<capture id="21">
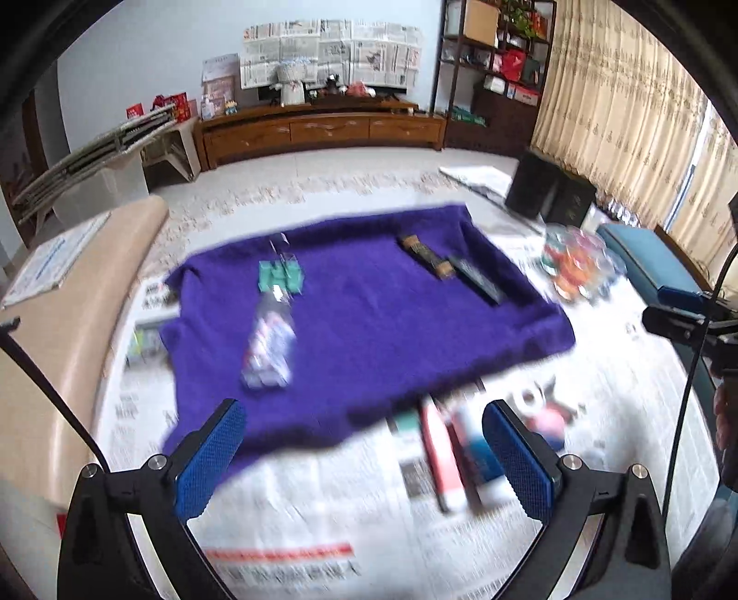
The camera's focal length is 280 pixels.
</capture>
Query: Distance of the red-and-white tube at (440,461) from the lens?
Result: 171 mm
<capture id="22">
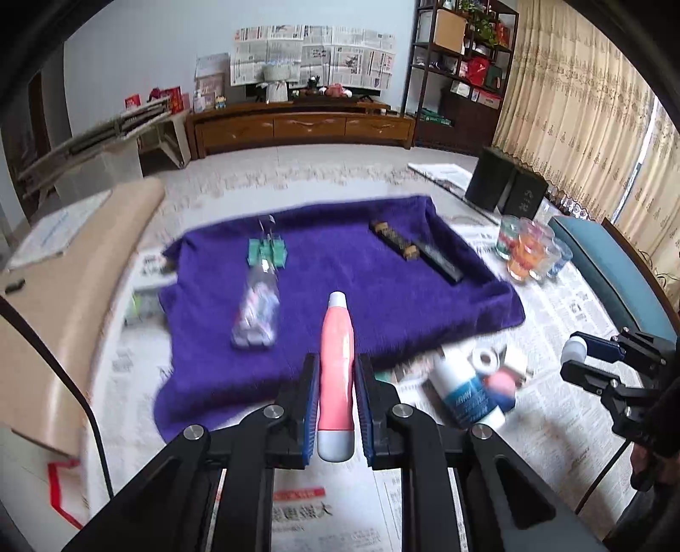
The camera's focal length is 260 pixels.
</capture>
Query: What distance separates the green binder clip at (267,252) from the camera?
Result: 281 mm
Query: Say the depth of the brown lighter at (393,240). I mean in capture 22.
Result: 318 mm
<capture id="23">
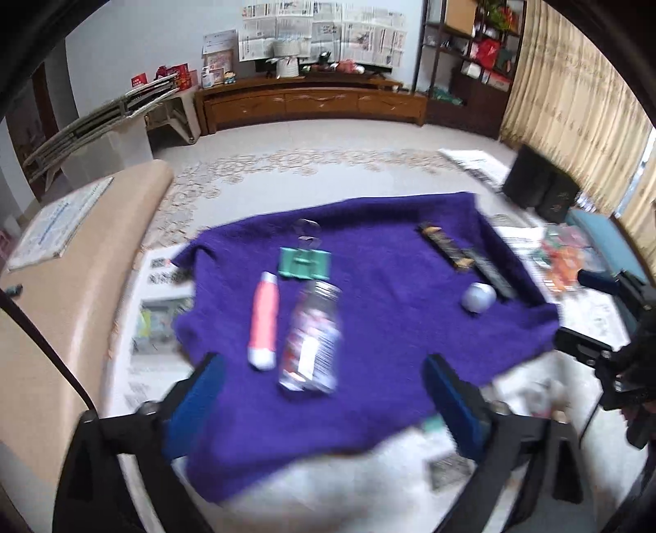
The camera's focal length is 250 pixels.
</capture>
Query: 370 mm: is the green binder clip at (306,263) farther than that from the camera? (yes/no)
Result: no
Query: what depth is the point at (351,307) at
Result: 218 mm
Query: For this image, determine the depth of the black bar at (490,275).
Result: 233 mm
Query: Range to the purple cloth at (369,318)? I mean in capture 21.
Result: 254 mm
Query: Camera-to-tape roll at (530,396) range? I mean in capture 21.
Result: 182 mm
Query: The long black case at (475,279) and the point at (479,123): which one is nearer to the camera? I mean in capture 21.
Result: the long black case at (475,279)
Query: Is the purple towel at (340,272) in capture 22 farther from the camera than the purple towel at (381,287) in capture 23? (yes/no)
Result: yes
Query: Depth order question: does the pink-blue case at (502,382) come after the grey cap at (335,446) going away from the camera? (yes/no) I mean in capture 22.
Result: yes
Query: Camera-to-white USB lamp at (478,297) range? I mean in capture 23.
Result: 205 mm
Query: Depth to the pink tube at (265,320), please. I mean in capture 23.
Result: 195 mm
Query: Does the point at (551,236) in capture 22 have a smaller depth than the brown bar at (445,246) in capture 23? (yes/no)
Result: no
